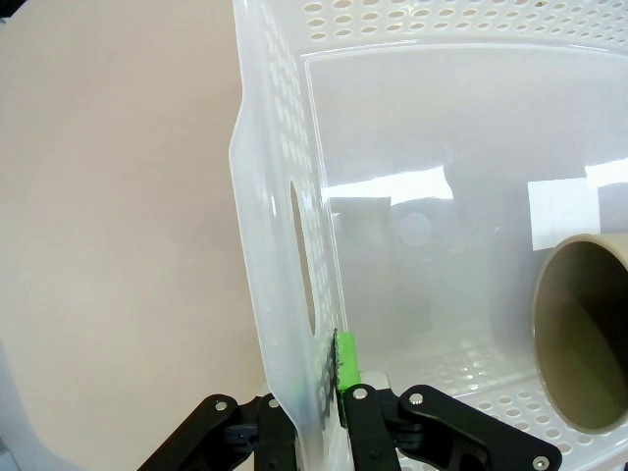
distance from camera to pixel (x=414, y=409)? Approximately 8.7cm.
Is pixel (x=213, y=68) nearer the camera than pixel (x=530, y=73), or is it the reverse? Pretty sure it's pixel (x=530, y=73).
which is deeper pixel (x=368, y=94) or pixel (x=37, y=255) It would be pixel (x=37, y=255).
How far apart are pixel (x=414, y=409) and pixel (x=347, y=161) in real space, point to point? Best guess: 13.5cm.
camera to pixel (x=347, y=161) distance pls The camera is 18.8cm from pixel (x=347, y=161).
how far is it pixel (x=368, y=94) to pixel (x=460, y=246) Looks like 9.7cm.
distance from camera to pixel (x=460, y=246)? It's about 18.3cm away.
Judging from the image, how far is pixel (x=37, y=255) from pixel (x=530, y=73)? They're about 42.3cm apart.
